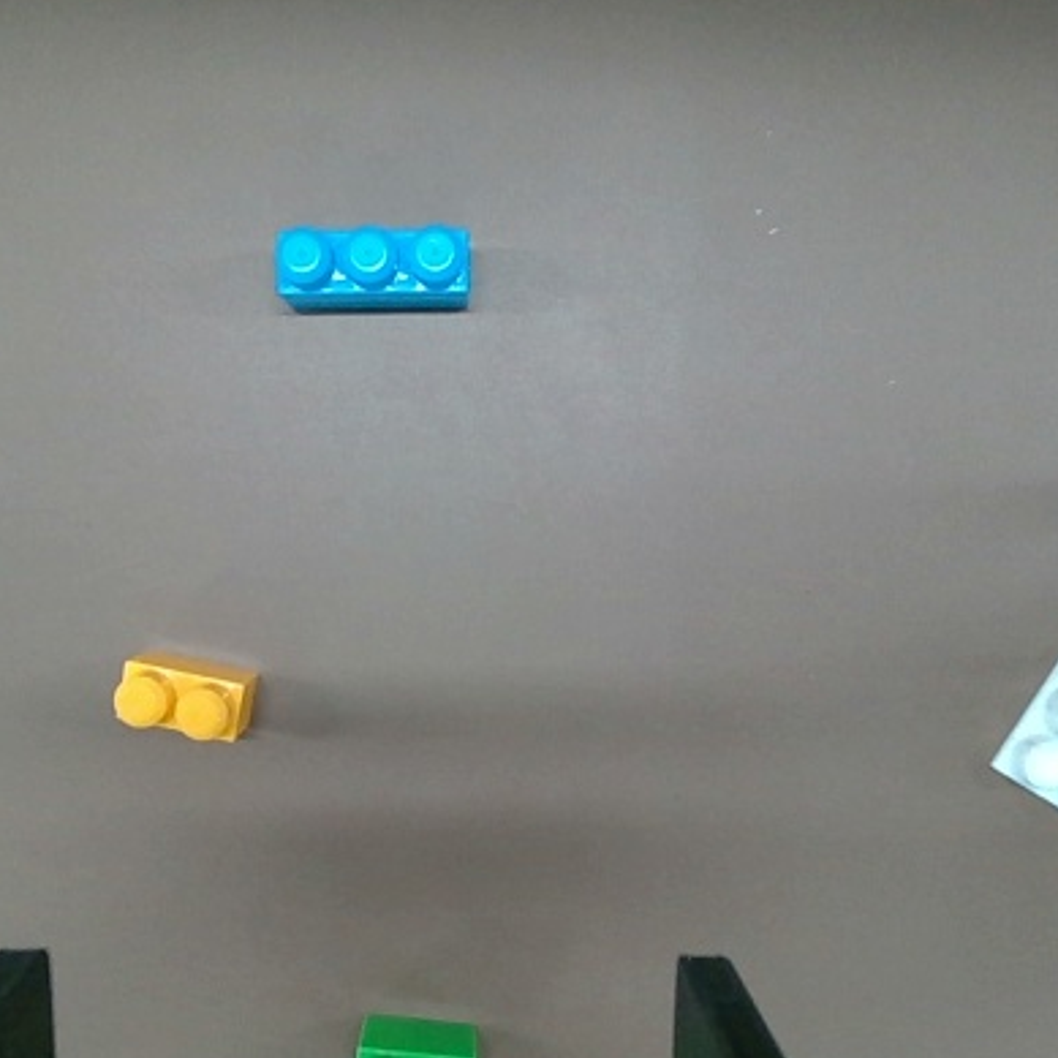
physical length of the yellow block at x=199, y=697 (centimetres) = 6.6
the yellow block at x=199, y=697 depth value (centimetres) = 52.5
